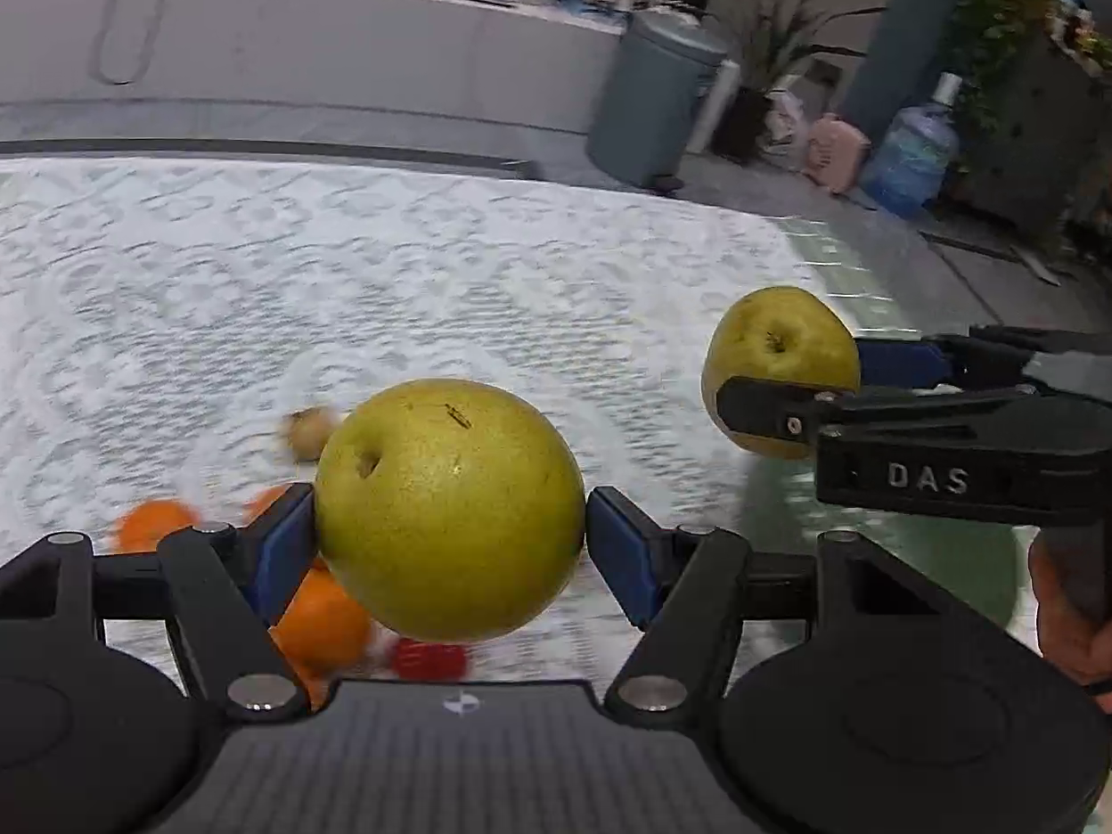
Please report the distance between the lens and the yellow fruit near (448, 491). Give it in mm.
122 millimetres

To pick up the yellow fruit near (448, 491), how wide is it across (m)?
0.055 metres

